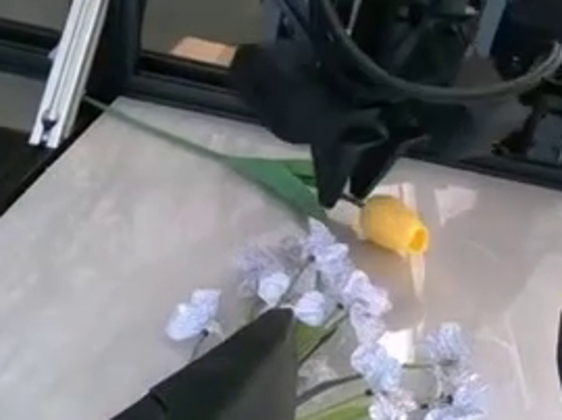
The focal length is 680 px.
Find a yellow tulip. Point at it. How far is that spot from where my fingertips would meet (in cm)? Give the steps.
Where the fingertips would meet: at (420, 346), depth ≈ 10.9 cm
Yellow tulip: at (392, 227), depth ≈ 42.7 cm
Forward = object depth - fingertip depth = 42.7 - 10.9 = 31.8 cm
Right of the fingertips ≈ 1.3 cm
Down from the fingertips ≈ -2.1 cm
Total distance = √(forward² + right² + down²) = √(31.8² + 1.3² + (-2.1)²) = 31.9 cm
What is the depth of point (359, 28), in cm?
33.1
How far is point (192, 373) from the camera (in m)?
0.08
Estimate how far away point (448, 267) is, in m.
0.45
